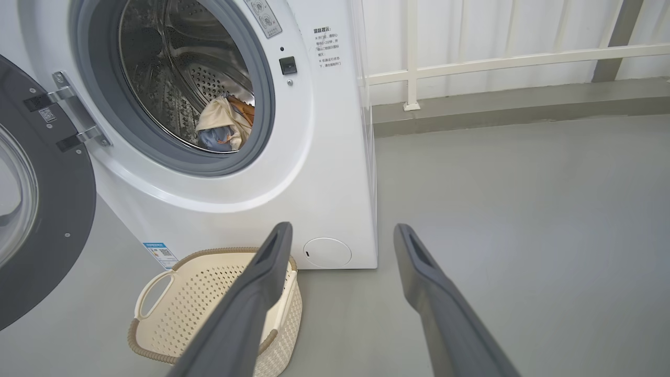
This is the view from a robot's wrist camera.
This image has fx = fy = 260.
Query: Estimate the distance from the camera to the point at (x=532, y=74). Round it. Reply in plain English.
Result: In camera coordinates, the point at (x=532, y=74) has a depth of 113 centimetres.
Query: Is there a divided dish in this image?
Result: Nope.
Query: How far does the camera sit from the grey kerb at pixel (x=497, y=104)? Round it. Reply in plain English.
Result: In camera coordinates, the grey kerb at pixel (x=497, y=104) has a depth of 110 centimetres.
